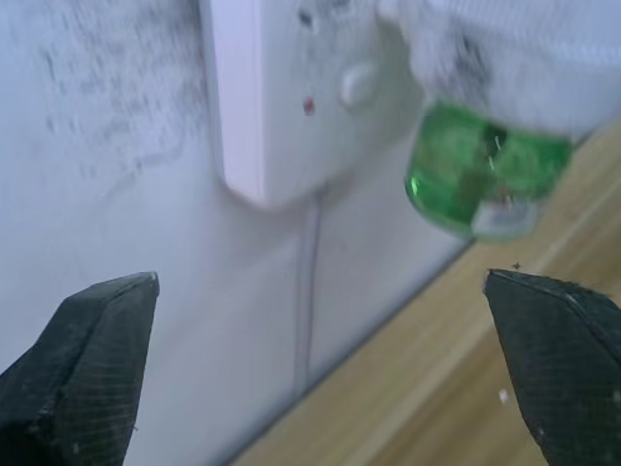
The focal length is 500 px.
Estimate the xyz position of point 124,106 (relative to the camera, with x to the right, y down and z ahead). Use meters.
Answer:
(-0.053, -0.036, 0.139)

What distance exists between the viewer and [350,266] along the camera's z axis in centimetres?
27.8

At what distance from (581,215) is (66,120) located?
432 mm

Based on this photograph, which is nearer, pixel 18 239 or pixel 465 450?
pixel 18 239

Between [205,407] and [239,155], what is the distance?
139mm

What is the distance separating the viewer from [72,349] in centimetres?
6.7

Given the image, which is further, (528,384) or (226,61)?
(226,61)

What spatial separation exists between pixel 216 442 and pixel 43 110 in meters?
0.199

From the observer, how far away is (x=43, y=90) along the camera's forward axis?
0.396 feet

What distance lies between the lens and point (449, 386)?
32.0 centimetres

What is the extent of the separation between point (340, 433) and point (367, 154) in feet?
0.616

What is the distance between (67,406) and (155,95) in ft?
0.343

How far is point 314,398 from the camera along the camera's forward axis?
31.8 centimetres

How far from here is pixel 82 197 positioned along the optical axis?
0.141 m

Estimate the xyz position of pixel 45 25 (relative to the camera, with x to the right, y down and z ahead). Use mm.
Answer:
(-63, -49, 115)

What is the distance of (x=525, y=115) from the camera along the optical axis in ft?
0.395

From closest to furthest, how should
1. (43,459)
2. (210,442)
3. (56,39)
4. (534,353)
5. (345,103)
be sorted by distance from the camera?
1. (43,459)
2. (534,353)
3. (56,39)
4. (345,103)
5. (210,442)

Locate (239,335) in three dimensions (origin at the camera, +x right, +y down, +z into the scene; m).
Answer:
(-0.033, 0.048, 0.228)

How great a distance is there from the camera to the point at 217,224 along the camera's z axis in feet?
0.607

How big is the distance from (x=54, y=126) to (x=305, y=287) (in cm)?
15.1

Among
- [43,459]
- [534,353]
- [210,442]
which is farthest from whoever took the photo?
[210,442]

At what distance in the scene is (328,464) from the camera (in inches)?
11.22

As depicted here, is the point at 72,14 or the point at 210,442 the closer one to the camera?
the point at 72,14
